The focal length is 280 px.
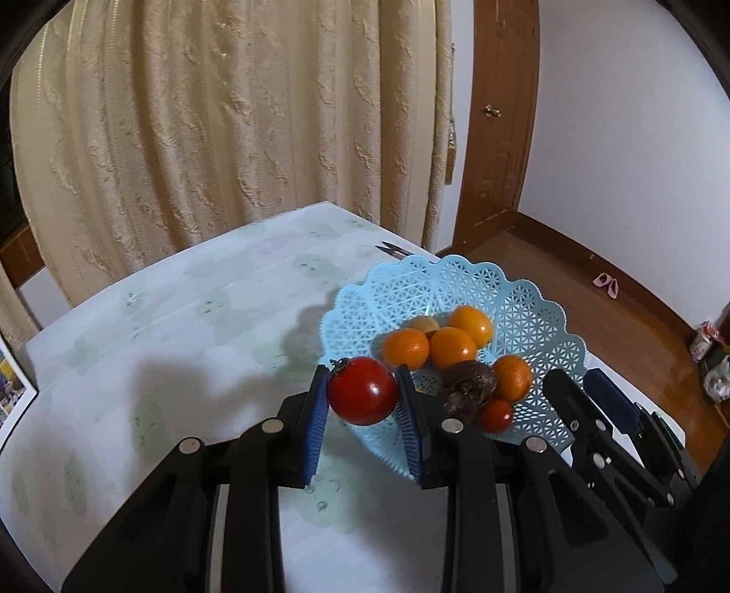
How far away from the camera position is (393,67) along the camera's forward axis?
59.8 centimetres

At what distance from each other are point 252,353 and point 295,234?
0.745 ft

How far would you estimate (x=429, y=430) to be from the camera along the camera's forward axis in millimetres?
75

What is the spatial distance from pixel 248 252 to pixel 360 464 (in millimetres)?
326

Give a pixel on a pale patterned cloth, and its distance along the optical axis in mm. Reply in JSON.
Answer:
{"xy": [182, 319], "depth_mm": 281}

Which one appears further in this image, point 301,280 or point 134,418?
point 301,280

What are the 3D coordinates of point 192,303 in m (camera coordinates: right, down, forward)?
(-0.208, 0.003, 0.301)

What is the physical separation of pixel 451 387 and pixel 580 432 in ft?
0.345

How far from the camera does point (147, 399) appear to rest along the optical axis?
7.85 inches

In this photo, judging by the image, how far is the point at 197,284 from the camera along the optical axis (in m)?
0.329

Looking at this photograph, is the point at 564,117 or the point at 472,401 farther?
the point at 564,117

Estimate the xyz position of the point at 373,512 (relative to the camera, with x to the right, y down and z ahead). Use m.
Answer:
(0.008, 0.140, 0.148)

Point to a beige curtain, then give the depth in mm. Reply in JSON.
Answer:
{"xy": [227, 114], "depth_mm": 427}

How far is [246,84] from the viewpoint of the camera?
15.37 inches

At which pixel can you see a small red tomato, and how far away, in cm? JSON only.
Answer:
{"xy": [494, 415], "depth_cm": 17.5}

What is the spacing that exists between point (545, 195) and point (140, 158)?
2.469 metres

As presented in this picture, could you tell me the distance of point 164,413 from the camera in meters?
0.192

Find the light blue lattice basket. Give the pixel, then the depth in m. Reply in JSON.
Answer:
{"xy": [456, 283], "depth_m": 0.272}

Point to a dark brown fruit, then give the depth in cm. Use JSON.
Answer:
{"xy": [470, 386], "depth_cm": 18.3}

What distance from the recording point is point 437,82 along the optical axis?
2.147 ft

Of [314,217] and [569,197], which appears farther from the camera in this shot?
[569,197]

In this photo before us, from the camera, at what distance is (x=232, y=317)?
28.6 cm
